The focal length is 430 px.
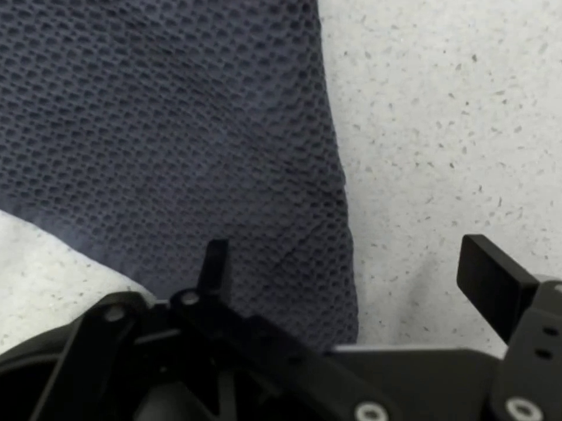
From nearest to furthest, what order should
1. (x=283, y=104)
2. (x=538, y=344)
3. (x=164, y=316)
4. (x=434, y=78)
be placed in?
(x=538, y=344) → (x=164, y=316) → (x=283, y=104) → (x=434, y=78)

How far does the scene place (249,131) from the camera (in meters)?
0.155

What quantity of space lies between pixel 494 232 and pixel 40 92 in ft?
0.668

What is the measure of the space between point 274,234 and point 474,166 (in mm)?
92

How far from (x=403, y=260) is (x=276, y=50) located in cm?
11.5

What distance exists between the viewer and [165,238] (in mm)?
184

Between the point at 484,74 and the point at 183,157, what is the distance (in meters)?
0.125

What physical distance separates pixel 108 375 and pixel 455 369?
0.070 m

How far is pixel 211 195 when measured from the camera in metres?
0.172

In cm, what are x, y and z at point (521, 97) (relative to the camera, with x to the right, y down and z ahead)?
(9.8, -4.6, 17.8)

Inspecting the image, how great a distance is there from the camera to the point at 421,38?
0.168m

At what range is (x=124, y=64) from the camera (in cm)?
15.8

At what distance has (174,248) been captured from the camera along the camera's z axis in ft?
0.604

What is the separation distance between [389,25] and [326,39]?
0.024m

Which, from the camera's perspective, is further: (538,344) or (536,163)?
(536,163)

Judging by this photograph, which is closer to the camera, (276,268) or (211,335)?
(211,335)

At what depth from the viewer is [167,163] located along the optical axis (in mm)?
170

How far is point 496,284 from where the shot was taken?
136mm

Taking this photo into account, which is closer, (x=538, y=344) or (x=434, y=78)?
(x=538, y=344)

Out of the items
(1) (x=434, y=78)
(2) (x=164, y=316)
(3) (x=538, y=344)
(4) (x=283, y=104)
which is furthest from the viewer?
(1) (x=434, y=78)

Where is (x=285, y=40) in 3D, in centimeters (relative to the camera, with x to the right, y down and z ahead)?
(0.1, -5.8, 14.5)

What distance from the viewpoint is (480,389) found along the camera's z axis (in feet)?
0.271

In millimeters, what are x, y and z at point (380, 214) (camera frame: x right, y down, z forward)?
(45, 2, 195)
